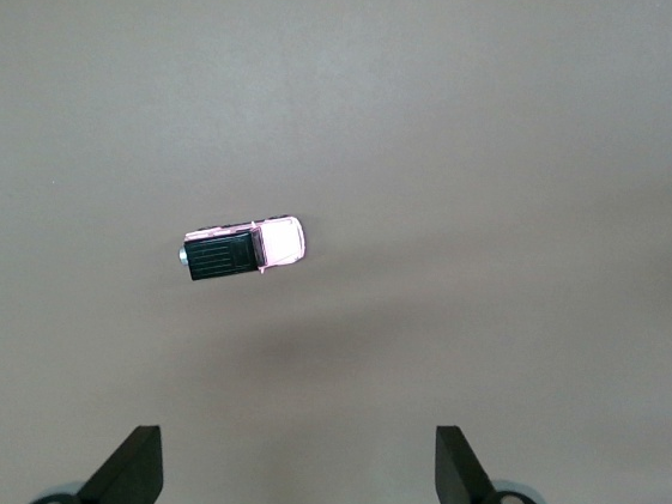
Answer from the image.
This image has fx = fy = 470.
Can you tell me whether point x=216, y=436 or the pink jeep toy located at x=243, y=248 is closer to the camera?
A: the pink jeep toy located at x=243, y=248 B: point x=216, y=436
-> A: the pink jeep toy located at x=243, y=248
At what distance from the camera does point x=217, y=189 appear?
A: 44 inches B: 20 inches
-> B: 20 inches
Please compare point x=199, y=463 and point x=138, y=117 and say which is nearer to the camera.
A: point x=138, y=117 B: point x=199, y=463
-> A: point x=138, y=117
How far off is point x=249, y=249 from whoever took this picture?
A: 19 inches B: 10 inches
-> A: 19 inches
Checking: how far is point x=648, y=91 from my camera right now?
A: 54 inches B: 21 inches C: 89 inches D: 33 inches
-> B: 21 inches
